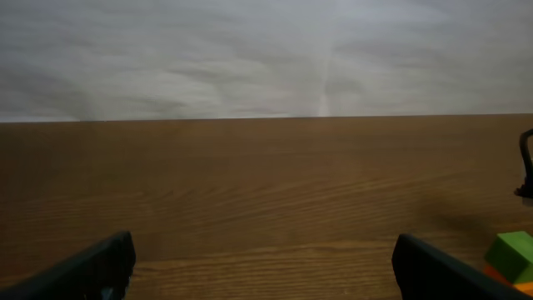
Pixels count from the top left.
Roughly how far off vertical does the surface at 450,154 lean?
90°.
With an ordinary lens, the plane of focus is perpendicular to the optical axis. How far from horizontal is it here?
61°.
